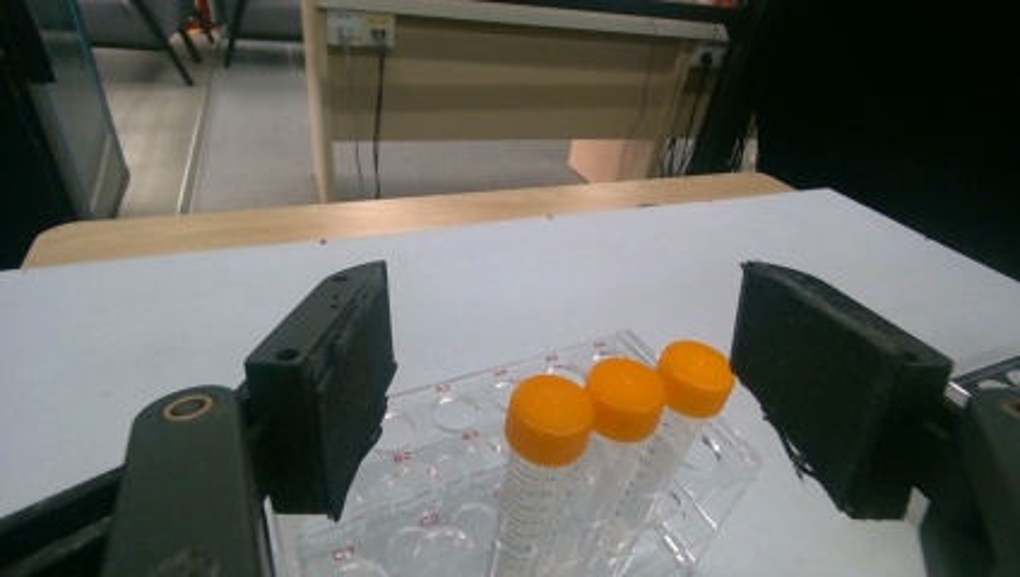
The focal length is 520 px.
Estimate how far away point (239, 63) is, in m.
3.428
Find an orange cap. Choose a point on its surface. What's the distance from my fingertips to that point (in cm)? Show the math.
Where the fingertips would meet: at (556, 298), depth ≈ 11.2 cm
Orange cap: at (549, 414), depth ≈ 12.3 cm
Ahead = object depth - fingertip depth = 12.3 - 11.2 = 1.1 cm
Right of the fingertips ≈ -0.1 cm
Down from the fingertips ≈ 2.8 cm
Distance = √(ahead² + right² + down²) = √(1.1² + (-0.1)² + 2.8²) = 3.0 cm
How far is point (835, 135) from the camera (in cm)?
124.0
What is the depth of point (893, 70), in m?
1.082
